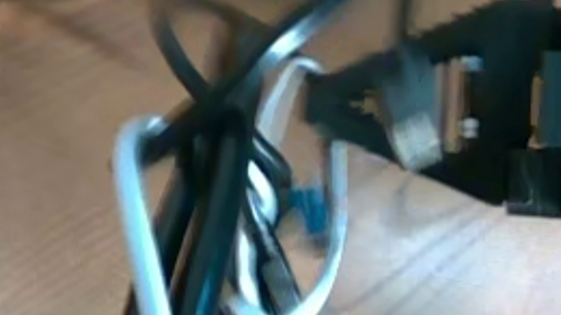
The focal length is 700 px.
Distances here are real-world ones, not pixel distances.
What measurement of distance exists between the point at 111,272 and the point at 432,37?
17.2 cm

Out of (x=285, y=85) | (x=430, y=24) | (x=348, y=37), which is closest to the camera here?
(x=285, y=85)

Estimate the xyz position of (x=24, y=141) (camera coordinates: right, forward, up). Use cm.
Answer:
(-10.9, 28.6, 0.7)

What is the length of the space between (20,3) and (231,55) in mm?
126

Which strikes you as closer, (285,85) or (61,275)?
(61,275)

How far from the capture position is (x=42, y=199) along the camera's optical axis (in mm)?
292

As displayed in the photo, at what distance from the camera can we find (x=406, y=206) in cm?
50.0

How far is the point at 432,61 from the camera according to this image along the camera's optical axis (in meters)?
0.255

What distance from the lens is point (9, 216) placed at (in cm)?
28.0

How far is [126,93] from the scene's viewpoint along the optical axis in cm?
32.7

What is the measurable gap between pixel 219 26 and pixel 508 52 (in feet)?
0.562

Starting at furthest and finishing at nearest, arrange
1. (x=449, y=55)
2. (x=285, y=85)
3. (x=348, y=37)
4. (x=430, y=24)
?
(x=430, y=24), (x=348, y=37), (x=285, y=85), (x=449, y=55)

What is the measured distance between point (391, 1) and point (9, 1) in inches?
11.08

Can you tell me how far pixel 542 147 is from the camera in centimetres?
22.4

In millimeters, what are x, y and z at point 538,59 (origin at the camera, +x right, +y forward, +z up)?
(79, 240, 31)

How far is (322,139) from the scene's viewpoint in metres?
0.434

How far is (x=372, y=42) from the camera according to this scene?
18.67 inches

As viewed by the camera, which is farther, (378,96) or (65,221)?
(65,221)

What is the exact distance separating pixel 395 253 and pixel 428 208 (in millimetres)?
49

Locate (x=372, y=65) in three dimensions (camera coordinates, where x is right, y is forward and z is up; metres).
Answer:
(0.032, 0.266, 0.033)

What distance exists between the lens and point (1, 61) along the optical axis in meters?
0.279

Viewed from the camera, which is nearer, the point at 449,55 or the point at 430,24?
the point at 449,55

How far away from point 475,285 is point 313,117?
1.100 ft
